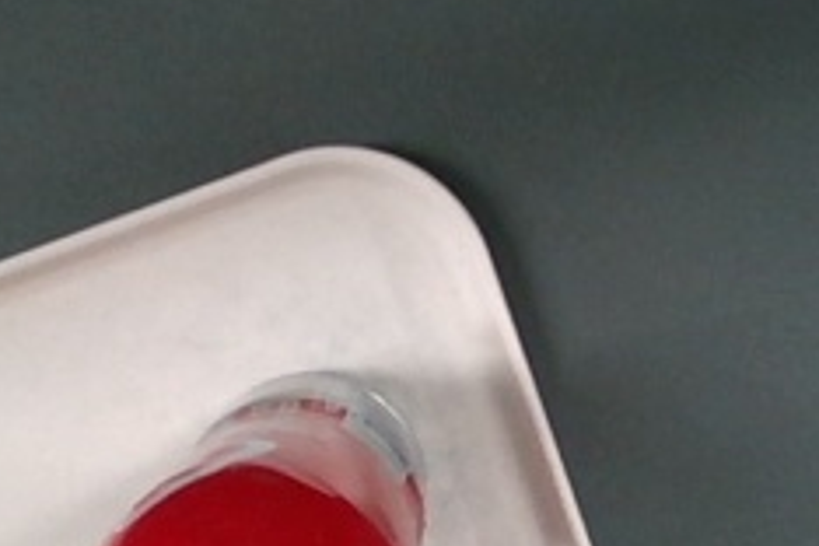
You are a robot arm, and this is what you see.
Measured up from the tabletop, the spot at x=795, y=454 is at 0.0 centimeters.
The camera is 30.2 centimeters above the tabletop.
